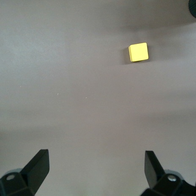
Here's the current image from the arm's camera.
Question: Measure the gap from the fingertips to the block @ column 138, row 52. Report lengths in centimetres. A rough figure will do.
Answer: 39

